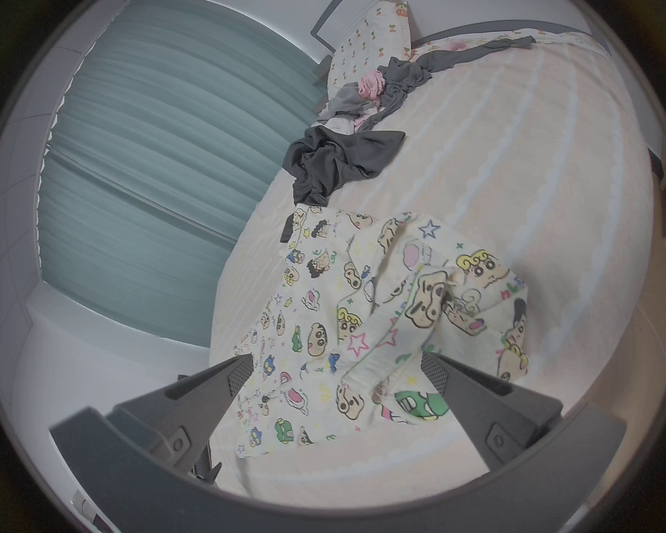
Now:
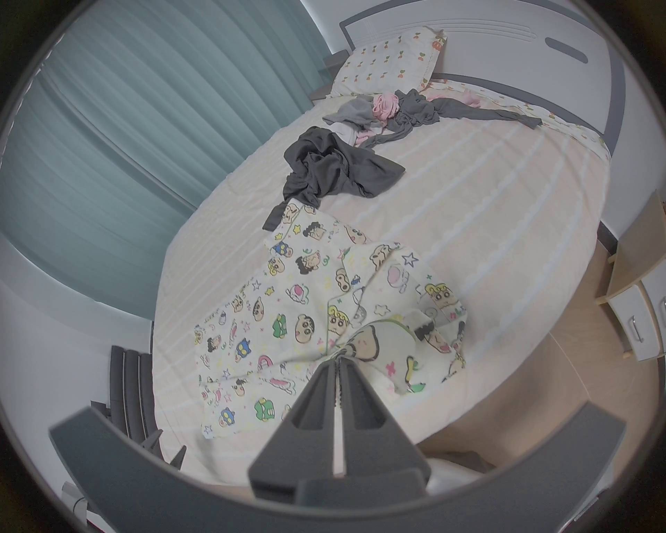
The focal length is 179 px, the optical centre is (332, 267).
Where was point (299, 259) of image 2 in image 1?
[310, 263]
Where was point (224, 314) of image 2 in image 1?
[255, 333]
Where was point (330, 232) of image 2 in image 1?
[334, 224]
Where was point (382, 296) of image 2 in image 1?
[400, 285]
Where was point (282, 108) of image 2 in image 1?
[293, 130]
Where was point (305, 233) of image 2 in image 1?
[313, 234]
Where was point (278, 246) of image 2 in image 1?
[291, 254]
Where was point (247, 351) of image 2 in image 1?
[272, 368]
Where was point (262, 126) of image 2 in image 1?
[280, 152]
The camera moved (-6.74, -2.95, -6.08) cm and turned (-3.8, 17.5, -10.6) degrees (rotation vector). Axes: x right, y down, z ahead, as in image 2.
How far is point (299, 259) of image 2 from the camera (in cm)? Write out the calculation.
Same point in image 1: (310, 263)
Lens distortion: small
Corrected for the turn = (310, 263) rotated by (3.8, -17.5, 10.6) degrees = (253, 240)
Parallax in x = 253 - 299 = -46 px
Pixels from centre = 253 - 332 = -79 px
Depth = (focal length * move right - pixels from centre * move ahead) / parallax = (179 * (-6.74) - (-79) * (-6.08)) / (-46) = (-1206.46 - 480.32) / (-46) = -1686.78 / (-46) = 36.7 cm
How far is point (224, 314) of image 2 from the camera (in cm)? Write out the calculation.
Same point in image 1: (255, 333)
Lens distortion: too large to triangulate
Depth by eye: about 42.6 cm
